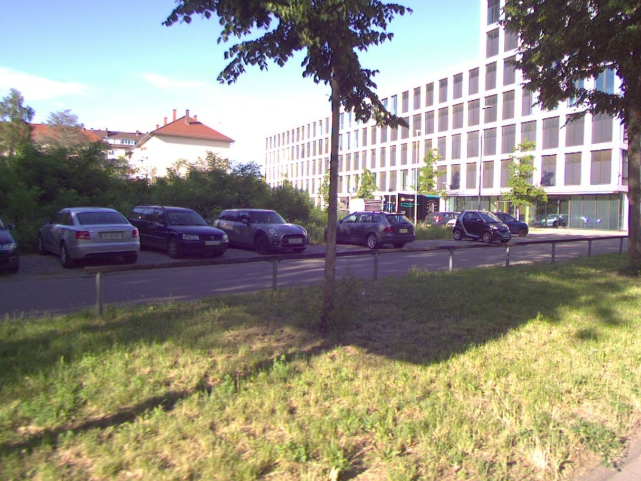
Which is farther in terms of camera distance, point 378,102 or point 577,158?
point 577,158

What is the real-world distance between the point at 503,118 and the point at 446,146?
7973 millimetres

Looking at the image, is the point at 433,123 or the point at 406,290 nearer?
the point at 406,290

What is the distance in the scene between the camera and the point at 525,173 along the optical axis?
1773 inches

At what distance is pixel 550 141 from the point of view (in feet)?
161

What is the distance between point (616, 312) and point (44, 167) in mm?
22185

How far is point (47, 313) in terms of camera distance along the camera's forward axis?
717cm

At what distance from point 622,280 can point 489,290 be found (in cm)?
420

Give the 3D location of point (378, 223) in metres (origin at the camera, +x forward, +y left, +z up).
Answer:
(20.70, -2.30, 0.66)

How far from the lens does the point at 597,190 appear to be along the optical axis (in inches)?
1766

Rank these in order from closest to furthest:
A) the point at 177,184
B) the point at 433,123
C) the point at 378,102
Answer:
the point at 378,102, the point at 177,184, the point at 433,123

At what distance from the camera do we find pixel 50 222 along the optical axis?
1507 cm

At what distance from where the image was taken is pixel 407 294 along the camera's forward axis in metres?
8.20

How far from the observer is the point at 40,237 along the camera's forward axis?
15.6m

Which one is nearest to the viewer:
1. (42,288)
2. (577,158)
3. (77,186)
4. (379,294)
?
(379,294)

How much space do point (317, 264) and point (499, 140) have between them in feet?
148

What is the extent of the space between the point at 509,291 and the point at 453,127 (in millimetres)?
56065

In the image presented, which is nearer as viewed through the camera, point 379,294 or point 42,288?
point 379,294

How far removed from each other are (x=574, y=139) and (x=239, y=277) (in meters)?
43.8

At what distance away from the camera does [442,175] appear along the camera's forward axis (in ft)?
209

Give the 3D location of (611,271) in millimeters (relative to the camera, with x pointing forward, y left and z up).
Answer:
(12429, -6856, -696)

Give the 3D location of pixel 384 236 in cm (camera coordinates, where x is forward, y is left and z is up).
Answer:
(2046, -252, 16)

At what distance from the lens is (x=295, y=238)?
689 inches
